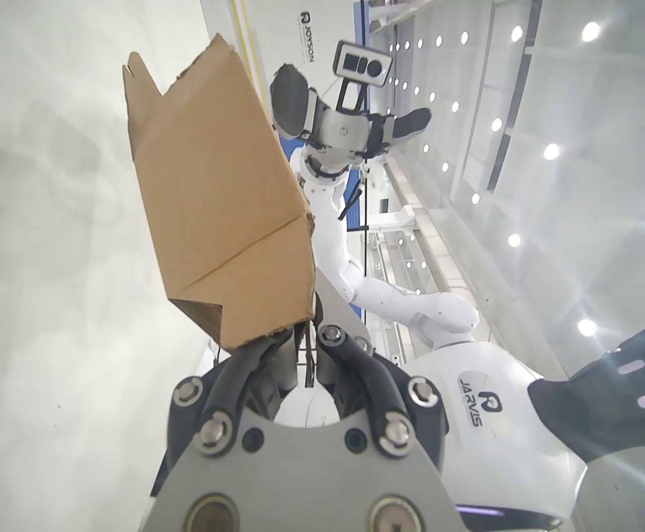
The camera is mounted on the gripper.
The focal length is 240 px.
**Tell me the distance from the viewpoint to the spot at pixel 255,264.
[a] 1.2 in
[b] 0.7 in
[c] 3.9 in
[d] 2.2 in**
c

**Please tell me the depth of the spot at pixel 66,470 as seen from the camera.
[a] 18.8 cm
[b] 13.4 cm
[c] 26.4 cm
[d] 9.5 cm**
a

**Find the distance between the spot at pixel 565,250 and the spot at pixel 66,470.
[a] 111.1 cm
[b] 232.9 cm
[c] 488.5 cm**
c

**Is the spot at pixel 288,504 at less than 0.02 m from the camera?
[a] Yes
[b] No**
b

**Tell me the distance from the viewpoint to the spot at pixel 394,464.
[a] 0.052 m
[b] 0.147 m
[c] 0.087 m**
a

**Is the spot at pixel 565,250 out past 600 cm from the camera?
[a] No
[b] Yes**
a

